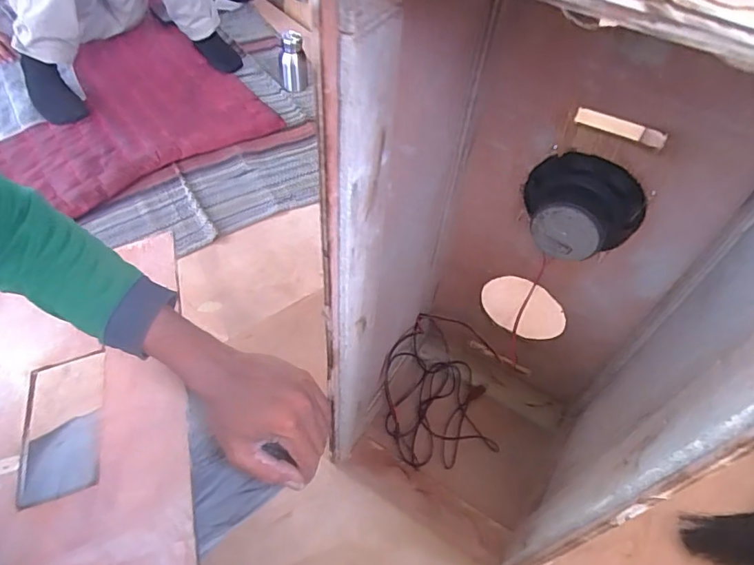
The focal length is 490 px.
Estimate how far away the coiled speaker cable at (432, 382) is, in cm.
69.5
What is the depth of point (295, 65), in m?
1.235
